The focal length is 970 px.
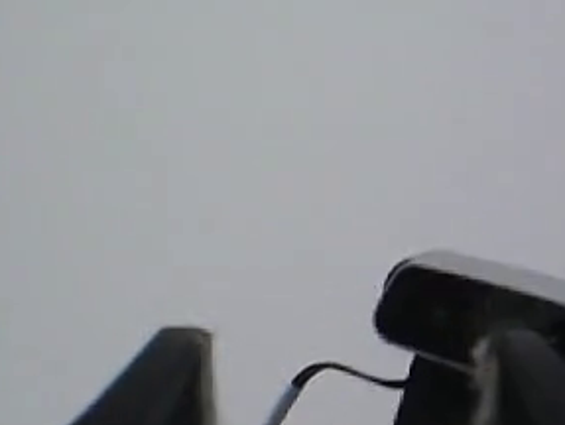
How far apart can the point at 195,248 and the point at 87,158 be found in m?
0.091

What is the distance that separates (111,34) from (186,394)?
534 millimetres

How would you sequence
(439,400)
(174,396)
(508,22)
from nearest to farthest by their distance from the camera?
(174,396), (439,400), (508,22)

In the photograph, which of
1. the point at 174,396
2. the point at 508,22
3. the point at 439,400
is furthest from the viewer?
the point at 508,22

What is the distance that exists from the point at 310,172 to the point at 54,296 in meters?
0.189

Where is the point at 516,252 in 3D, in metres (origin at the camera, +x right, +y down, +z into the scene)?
(0.138, 0.024, 0.571)

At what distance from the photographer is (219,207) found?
0.612 m

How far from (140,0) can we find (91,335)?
21.7 centimetres

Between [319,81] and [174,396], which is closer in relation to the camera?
[174,396]

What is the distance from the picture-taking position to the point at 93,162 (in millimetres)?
625

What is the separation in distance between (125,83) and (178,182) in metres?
0.071

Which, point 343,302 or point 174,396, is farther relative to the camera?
point 343,302

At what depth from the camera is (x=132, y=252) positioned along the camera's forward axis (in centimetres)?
62.9

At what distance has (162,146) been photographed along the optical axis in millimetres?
613

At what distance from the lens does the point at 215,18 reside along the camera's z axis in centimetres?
59.5

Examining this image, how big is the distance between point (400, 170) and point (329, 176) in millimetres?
44

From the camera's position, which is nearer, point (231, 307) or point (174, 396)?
point (174, 396)

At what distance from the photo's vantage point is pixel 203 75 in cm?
60.1

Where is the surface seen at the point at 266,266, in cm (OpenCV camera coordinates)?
(-1.0, 3.3, 61.0)

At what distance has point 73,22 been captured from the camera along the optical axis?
61.5 cm

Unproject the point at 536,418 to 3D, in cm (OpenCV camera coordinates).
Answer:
(2.4, 2.0, 9.5)

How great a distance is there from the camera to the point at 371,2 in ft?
1.876

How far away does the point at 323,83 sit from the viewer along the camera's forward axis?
0.585 m
